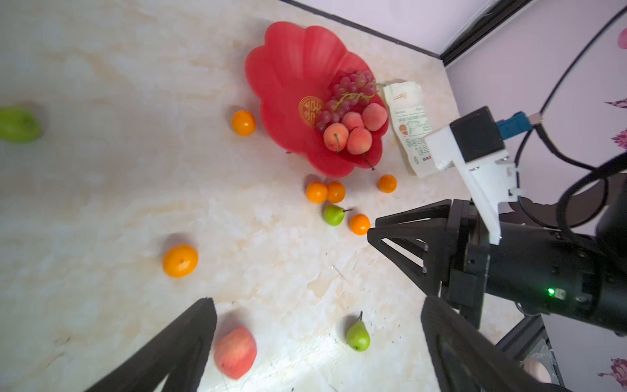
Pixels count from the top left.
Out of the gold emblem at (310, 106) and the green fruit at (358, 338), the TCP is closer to the green fruit.
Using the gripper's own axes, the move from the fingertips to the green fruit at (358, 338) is 6 cm right, 22 cm down and 12 cm forward.
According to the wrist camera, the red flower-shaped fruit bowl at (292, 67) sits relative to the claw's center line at 9 cm up.
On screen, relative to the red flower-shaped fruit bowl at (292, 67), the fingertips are lower.
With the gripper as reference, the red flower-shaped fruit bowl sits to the left.
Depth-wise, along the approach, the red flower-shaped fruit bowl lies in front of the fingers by 36 cm.
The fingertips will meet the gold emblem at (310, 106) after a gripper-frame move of 1 cm left, 3 cm up and 35 cm forward.
